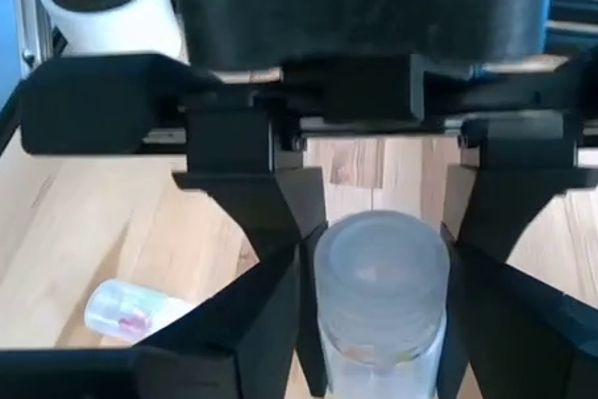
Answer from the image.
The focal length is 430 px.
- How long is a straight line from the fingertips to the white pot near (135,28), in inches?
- 13.5 in
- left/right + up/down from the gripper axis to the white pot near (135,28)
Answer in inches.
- left 7.2 in / up 2.2 in
